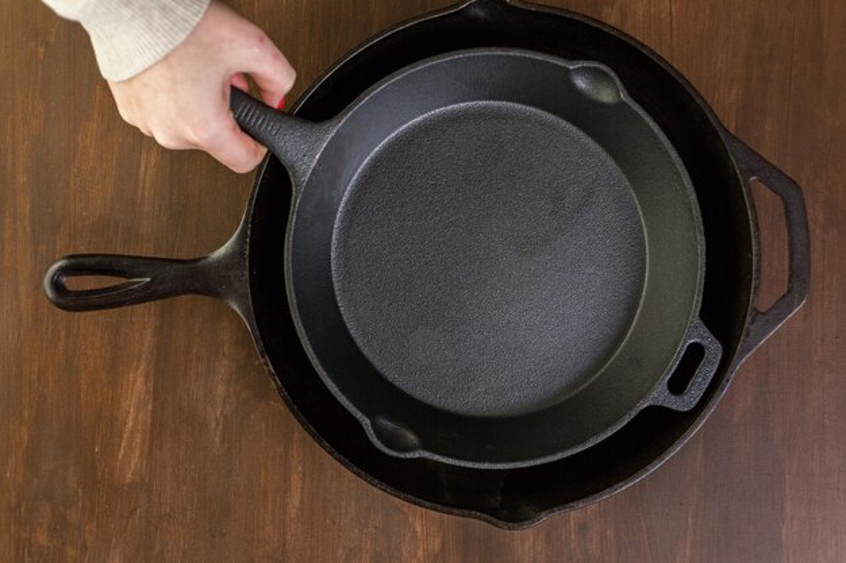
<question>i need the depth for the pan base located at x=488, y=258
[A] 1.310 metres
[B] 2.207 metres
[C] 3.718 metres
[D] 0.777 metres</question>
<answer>D</answer>
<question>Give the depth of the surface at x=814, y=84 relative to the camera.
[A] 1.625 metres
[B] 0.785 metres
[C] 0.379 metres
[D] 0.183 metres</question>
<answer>B</answer>
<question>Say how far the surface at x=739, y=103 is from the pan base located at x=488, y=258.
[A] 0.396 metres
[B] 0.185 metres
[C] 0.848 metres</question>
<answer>B</answer>
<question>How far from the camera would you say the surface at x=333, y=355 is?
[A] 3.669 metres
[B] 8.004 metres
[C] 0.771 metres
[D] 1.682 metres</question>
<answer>C</answer>
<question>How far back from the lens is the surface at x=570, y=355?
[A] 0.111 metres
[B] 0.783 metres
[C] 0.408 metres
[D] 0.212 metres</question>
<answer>B</answer>
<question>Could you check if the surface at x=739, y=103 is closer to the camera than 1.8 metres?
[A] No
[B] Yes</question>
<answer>B</answer>
